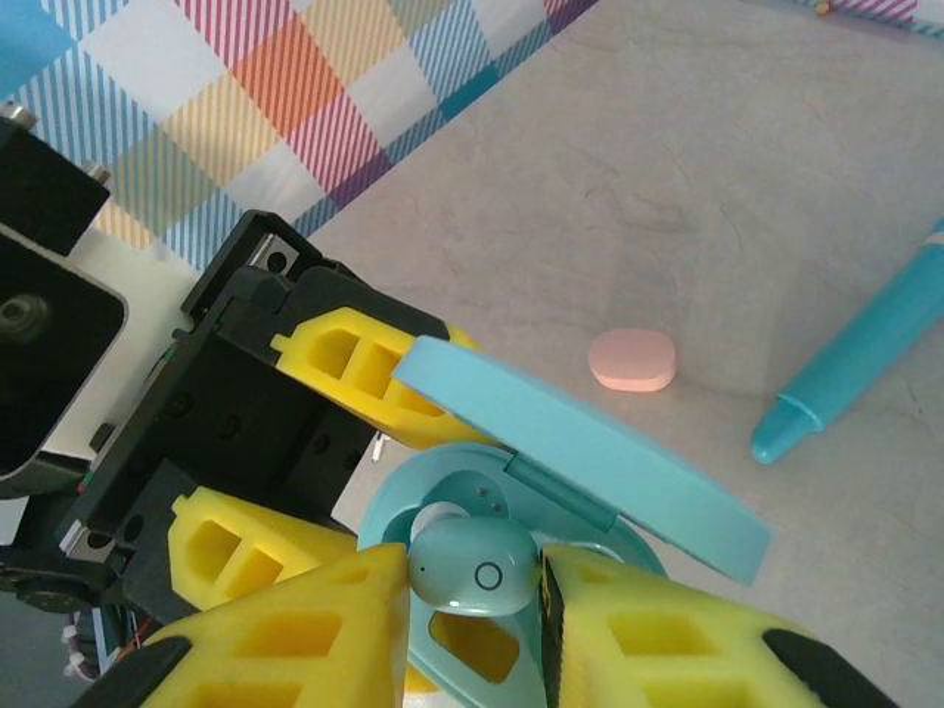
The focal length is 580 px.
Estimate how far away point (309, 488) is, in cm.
17.3
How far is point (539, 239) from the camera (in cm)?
51.6
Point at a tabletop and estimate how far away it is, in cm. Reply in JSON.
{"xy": [708, 177], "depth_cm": 47.8}
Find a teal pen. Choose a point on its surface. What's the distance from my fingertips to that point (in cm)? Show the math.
Where the fingertips would meet: at (474, 574), depth ≈ 9.3 cm
Teal pen: at (865, 362), depth ≈ 33.4 cm
Forward = object depth − fingertip depth = 33.4 − 9.3 = 24.1 cm
Right of the fingertips ≈ 23.1 cm
Down from the fingertips ≈ -3.2 cm
Straight-line distance = √(forward² + right² + down²) = √(24.1² + 23.1² + (-3.2)²) = 33.5 cm
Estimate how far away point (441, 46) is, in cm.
66.4
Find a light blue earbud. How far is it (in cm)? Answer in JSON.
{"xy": [474, 571], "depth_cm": 8.5}
